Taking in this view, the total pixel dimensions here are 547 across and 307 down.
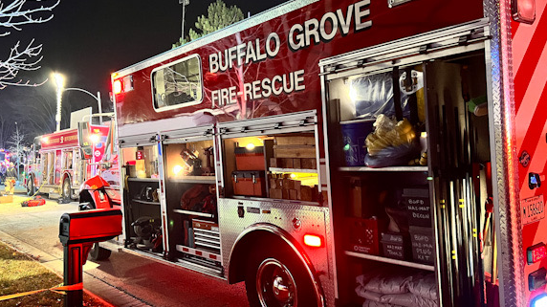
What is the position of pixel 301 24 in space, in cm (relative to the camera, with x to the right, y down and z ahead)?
(24, -111, 406)

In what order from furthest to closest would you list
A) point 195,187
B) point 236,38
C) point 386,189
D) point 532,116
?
point 195,187 → point 236,38 → point 386,189 → point 532,116

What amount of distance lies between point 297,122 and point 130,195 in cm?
399

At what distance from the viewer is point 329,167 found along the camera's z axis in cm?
376

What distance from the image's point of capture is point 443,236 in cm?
313

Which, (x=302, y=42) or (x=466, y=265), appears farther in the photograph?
(x=302, y=42)

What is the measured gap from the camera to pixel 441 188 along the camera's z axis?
10.3ft

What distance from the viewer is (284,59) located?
422 centimetres

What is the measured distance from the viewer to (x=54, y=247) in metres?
9.78

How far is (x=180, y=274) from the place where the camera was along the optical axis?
7238 millimetres

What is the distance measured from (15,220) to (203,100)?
11.8 metres

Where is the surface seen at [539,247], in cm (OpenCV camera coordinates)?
(166, 58, 297)

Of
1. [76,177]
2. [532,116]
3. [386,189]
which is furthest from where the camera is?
[76,177]

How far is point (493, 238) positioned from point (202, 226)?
343cm

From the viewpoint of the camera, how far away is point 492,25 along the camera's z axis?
2.79 m

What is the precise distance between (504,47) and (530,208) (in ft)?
3.26

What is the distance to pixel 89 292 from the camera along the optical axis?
6115mm

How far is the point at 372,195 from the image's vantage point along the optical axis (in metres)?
3.83

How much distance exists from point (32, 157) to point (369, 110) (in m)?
25.0

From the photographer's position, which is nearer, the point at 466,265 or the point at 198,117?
the point at 466,265

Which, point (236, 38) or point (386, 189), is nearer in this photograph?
point (386, 189)

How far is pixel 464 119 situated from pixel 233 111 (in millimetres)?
2288

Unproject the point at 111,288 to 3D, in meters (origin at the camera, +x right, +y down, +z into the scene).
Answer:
(-2.32, 1.93, 6.60)
